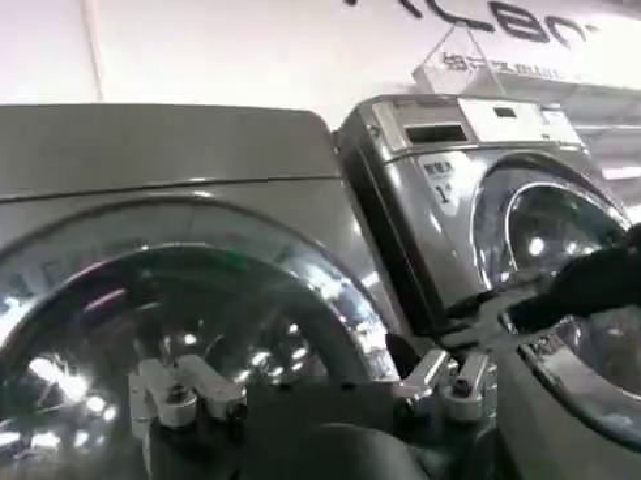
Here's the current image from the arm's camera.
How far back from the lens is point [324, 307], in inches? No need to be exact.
22 in

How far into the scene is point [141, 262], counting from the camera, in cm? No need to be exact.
48 cm

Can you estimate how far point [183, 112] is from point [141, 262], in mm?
250 mm

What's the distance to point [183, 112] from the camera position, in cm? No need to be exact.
61 cm

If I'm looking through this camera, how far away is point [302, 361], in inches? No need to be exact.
21 in

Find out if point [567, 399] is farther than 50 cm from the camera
yes

